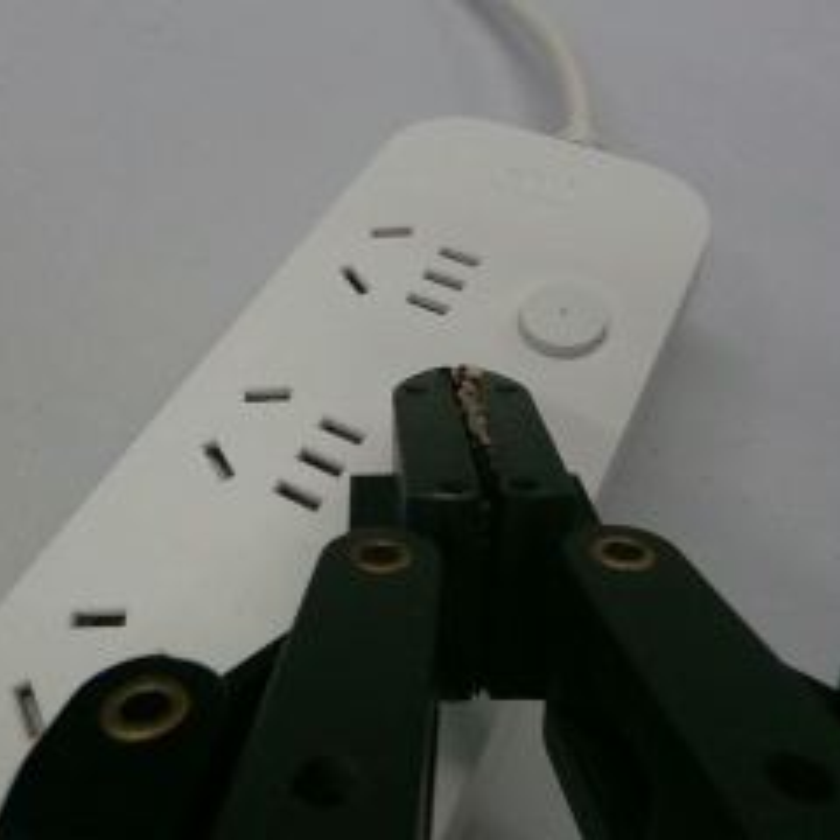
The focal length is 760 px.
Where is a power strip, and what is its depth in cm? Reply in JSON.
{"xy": [351, 330], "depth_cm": 13.0}
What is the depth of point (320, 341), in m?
0.13
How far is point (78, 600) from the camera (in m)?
0.10
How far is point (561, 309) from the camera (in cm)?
12.8
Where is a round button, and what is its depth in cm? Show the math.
Location: (561, 323)
Edges: (519, 322), (607, 322)
Size in the image = 607 − 519 = 88 px
True size ≈ 1.4 cm
Depth = focal length × true size / size in the image = 760 × 1.4 / 88 = 12.1 cm
